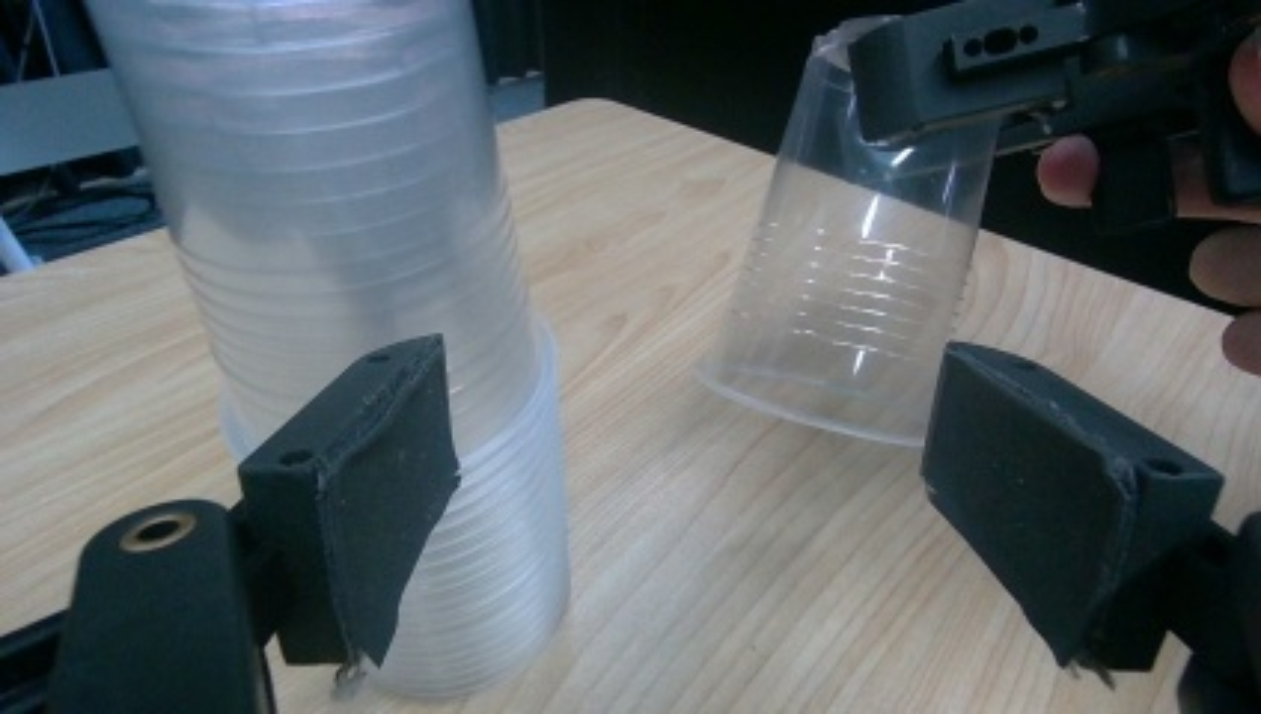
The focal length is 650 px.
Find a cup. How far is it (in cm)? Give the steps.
Location: (825, 352)
Opposite edges: (769, 194), (968, 265)
Apparent size = √((968 − 769)² + (265 − 194)²) = 211 px
Real size ≈ 5.1 cm
Distance from the camera = focal length × real size ÷ apparent size = 650 × 5.1 ÷ 211 = 15.7 cm
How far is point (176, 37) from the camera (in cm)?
8.3
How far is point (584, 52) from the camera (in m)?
1.358
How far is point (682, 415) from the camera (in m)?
0.265
